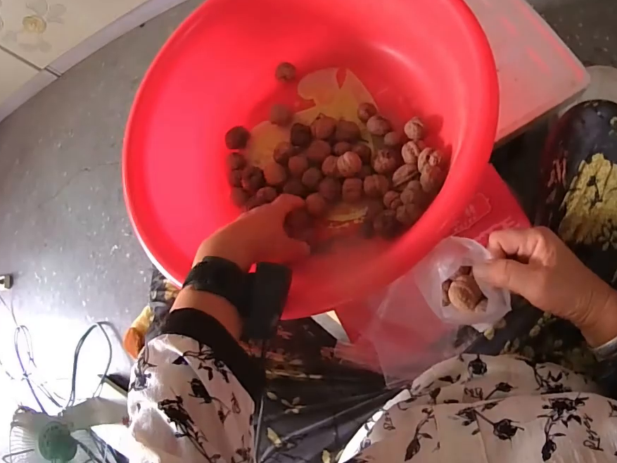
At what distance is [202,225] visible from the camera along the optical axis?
1.927 feet

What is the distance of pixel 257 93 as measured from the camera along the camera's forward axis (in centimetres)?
65.9

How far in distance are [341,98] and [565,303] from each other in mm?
447

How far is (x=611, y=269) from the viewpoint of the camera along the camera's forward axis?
1.144 ft

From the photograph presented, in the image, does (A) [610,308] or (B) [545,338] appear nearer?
(A) [610,308]

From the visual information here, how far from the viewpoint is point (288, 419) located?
18.20 inches

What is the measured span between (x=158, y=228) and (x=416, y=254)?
13.07 inches

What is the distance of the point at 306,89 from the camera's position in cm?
66.3

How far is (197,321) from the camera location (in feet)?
1.244

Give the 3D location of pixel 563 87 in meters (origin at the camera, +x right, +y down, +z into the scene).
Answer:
(0.355, -0.207, 0.512)

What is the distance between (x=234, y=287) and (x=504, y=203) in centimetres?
35.1

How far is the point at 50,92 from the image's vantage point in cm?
155.1

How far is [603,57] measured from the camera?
776 millimetres

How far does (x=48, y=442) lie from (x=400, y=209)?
96.3 centimetres

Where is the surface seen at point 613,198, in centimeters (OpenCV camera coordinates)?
(29.9, -3.2, 35.1)

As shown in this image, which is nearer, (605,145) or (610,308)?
(610,308)

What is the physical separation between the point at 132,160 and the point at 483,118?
45.2cm

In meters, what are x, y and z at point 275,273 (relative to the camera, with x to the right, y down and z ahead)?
(-0.031, 0.040, 0.404)

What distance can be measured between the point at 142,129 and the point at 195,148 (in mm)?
87

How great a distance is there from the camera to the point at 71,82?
1512 millimetres
